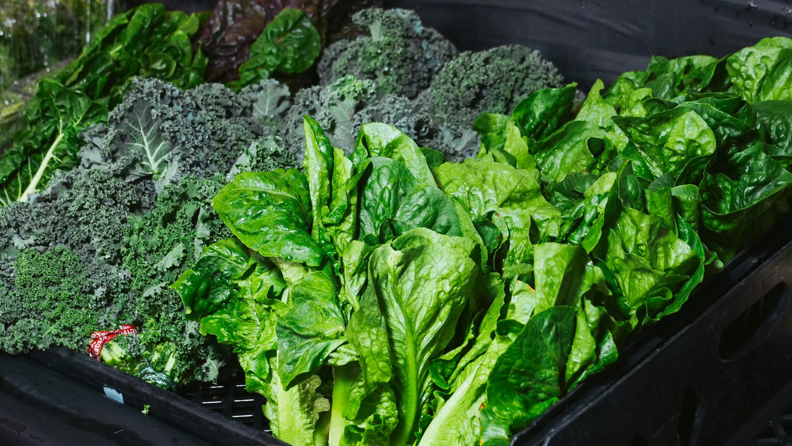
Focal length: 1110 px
Q1. Taking depth into account, what's the distance between the dark green kale bunch seen at (113, 232) and the swiss chard leaf seen at (280, 48)? Tell me briefly.
A1. About 17.0 inches apart.

Q2. Distance of the swiss chard leaf seen at (280, 48) from camera < 90 inches?
A2. Yes.

Q3. Guess how far the spot at pixel (526, 151) is from the lens. Answer in a sentence.
A3. It's roughly 41.4 inches from the lens.

Q4. Which sits closer to the camera, the spot at pixel (108, 202) or the spot at pixel (333, 224), in this frame? Answer in a sentence.
A4. The spot at pixel (333, 224) is the nearer one.

Q5. Please identify which of the dark green kale bunch seen at (113, 232) and the spot at pixel (607, 26) is nearest the camera. Answer in a sentence.
A5. Pretty sure it's the dark green kale bunch seen at (113, 232).

Q6. Distance from camera to the plastic crate slot seen at (753, 323): does it exceed 70 inches?
A6. No.

Q7. Compute the norm of the vector from the spot at pixel (333, 224) to the plastic crate slot seen at (753, 323). Tell me briefly.
A7. Somewhere around 14.6 inches.

Q8. If you measured straight from the spot at pixel (108, 202) to the spot at pixel (607, 26) with a ruler, what would you get? Answer in a sentence.
A8. The distance is about 23.7 inches.

